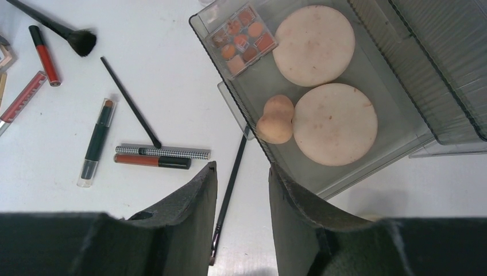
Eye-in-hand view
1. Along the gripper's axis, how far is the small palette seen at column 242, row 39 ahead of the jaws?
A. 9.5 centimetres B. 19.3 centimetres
B
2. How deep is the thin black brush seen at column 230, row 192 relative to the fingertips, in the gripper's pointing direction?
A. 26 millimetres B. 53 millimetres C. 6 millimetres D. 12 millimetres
B
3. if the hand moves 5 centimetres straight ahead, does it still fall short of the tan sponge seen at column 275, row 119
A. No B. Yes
B
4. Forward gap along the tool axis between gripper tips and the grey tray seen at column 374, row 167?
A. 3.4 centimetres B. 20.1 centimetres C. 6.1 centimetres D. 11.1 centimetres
C
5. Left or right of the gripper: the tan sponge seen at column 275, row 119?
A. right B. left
A
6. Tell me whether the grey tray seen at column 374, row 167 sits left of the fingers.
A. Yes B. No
B
